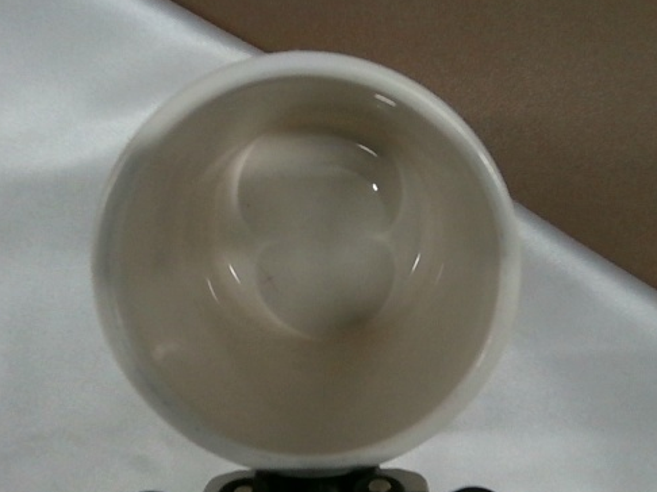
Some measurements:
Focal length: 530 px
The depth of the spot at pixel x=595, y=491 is 21 cm.
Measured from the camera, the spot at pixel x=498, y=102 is 19 cm away.
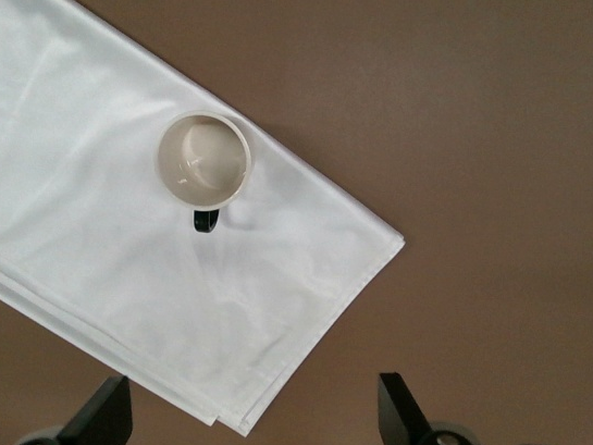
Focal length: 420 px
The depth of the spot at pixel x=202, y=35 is 46 cm.
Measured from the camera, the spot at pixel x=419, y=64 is 46 cm away.
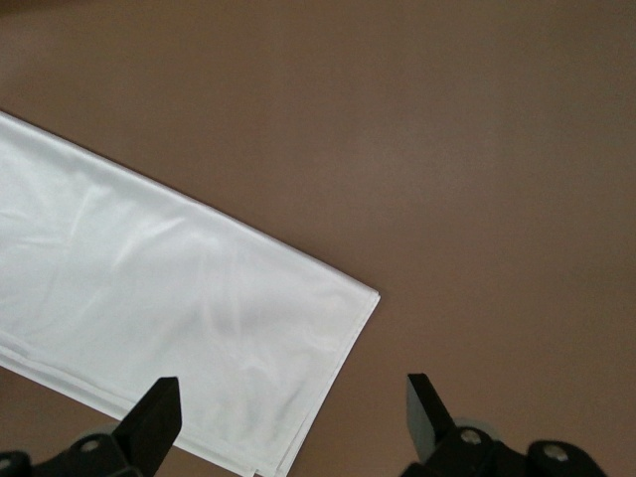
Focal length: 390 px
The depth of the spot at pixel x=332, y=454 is 59 cm.
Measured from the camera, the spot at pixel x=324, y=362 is 57 cm away.
